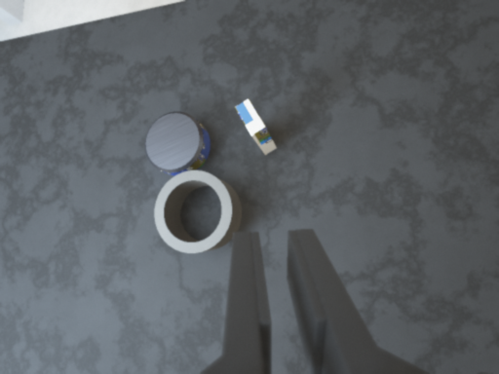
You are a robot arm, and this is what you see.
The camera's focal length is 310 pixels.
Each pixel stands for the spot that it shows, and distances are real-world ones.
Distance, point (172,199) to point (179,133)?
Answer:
8.7 cm
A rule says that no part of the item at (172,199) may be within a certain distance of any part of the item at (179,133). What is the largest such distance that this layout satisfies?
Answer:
0.9 cm
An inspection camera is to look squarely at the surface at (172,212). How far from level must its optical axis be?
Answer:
0°
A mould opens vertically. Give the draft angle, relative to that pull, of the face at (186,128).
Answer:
90°
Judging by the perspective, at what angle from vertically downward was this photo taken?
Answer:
15°
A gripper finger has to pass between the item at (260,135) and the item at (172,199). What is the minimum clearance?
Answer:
6.3 cm
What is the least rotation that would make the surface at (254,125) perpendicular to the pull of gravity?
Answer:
1°
